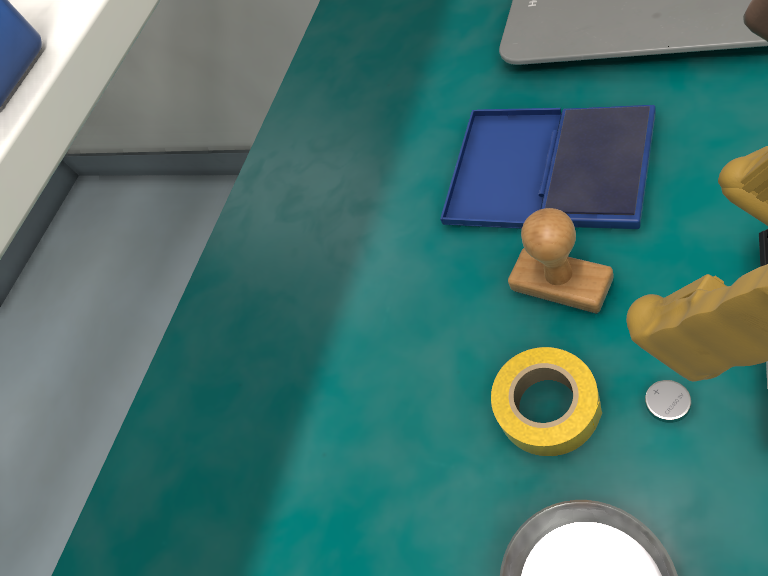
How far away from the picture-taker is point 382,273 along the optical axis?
0.507m

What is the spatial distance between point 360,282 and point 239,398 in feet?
0.409

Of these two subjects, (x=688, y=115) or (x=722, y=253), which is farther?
(x=688, y=115)

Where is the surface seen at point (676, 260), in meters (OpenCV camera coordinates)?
(0.188, -0.018, 0.429)

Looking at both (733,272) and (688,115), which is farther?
(688,115)

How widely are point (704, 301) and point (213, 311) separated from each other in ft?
1.453

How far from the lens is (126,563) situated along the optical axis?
45.6 centimetres

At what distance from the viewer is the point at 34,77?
21.1 centimetres

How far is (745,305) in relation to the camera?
14.2cm

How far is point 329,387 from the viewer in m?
0.471

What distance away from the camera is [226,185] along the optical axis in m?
1.806

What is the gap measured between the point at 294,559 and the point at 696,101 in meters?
0.423

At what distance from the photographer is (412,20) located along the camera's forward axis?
2.144ft

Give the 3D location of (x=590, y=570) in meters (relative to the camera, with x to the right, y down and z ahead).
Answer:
(0.109, 0.149, 0.353)

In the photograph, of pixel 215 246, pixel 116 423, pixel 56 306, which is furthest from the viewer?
pixel 56 306

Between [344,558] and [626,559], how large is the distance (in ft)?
0.533

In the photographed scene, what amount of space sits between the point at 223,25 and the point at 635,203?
1.126 metres

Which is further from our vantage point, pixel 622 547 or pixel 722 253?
pixel 722 253

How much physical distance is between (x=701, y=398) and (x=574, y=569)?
0.120 meters

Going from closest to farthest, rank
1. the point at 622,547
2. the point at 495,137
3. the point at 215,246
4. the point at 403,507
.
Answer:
the point at 622,547 < the point at 403,507 < the point at 495,137 < the point at 215,246

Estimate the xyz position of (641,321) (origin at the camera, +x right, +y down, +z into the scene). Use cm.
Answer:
(7.6, 1.0, 19.7)

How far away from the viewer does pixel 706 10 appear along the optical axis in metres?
0.504

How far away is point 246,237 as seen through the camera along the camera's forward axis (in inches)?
22.79
